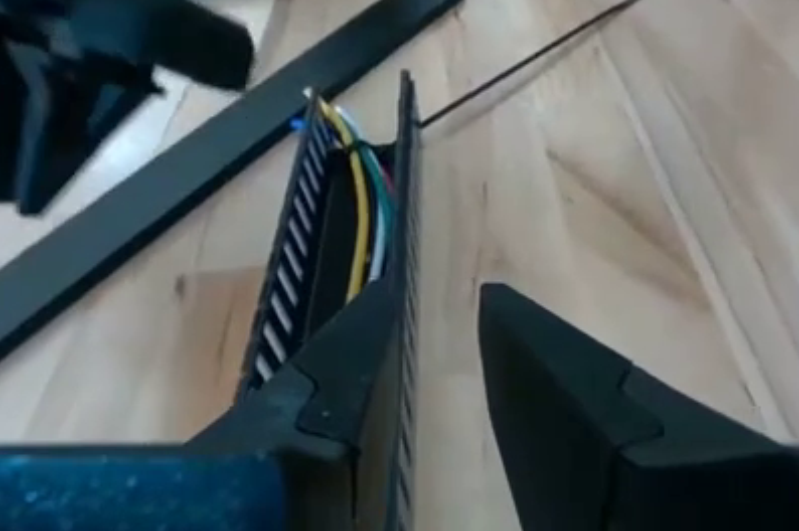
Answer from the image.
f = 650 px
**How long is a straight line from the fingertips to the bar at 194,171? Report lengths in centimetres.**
Approximately 29.1 centimetres.

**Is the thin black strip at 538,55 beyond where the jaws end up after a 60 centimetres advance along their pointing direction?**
No.

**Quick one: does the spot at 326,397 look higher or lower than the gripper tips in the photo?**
Lower.

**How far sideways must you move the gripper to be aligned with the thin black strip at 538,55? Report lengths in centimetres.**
Right 8.7 centimetres.

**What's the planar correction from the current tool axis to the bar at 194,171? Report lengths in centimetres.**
Left 11.8 centimetres, down 6.0 centimetres.

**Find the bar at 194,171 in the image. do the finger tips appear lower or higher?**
Lower.

